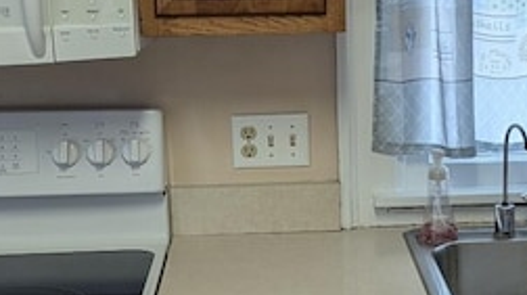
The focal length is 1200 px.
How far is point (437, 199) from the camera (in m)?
2.373
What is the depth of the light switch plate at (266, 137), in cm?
241.4
